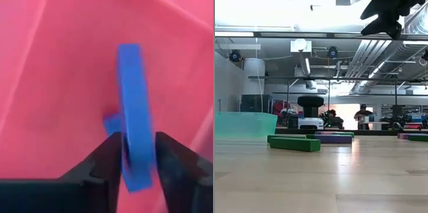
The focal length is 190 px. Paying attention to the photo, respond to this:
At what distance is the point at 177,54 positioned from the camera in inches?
6.44

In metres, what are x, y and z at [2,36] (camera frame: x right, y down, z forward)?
(-0.079, -0.054, 0.153)

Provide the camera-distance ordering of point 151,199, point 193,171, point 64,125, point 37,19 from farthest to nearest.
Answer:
point 151,199 → point 64,125 → point 37,19 → point 193,171

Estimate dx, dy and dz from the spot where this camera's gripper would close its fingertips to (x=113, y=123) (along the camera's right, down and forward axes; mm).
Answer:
(-13, -5, 56)

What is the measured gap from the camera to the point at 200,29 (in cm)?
16.0

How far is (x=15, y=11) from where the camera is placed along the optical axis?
149 millimetres

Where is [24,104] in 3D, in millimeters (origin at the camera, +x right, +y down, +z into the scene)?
(-69, -2, 168)

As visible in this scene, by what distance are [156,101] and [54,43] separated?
101 mm

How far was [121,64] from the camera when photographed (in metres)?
0.10

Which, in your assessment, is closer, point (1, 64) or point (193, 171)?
point (193, 171)

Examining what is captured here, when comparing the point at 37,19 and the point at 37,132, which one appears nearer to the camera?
the point at 37,19

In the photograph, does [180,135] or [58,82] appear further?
[180,135]

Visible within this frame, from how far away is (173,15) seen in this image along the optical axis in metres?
0.15

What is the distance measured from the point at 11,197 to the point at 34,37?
0.465 feet

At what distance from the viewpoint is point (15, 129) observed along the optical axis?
0.17m

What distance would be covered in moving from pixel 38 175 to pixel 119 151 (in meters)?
0.14

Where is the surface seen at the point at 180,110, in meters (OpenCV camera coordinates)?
(0.071, 0.004, 0.179)

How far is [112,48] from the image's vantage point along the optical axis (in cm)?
15.9

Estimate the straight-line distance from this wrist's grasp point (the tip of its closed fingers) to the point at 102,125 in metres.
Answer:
0.07

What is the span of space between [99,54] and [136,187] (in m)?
0.11

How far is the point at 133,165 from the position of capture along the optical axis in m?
0.09

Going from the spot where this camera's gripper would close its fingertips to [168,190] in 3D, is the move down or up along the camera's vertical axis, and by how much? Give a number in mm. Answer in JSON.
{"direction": "down", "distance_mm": 17}

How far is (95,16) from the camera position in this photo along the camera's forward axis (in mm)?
152

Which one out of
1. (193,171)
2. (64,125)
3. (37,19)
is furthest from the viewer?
(64,125)

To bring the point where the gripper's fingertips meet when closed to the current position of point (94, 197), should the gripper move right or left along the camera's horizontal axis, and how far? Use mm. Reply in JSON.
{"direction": "left", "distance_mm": 22}

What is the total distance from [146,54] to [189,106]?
0.07 metres

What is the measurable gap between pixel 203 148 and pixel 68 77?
138 mm
